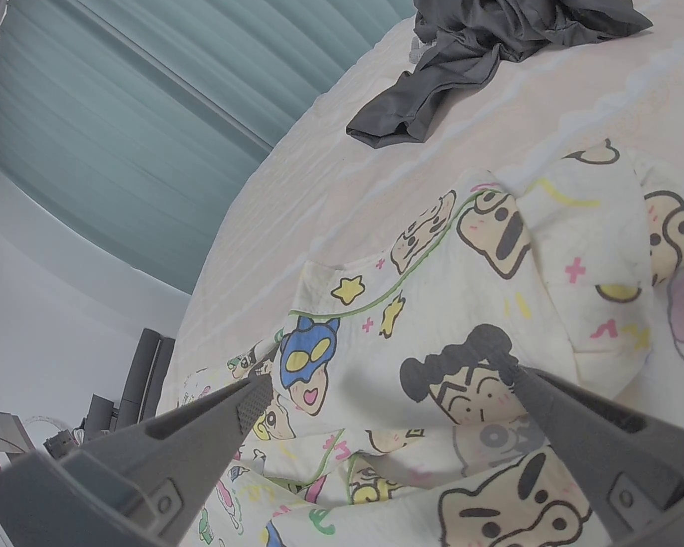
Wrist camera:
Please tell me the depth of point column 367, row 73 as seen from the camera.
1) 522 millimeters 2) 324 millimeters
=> 1
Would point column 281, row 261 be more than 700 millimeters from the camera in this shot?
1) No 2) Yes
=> 1
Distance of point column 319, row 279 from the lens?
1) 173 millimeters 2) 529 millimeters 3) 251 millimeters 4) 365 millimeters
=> 1
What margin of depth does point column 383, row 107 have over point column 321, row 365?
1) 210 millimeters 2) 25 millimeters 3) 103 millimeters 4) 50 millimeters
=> 3
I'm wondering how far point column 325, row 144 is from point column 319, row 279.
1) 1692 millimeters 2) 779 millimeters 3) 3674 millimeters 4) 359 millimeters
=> 4
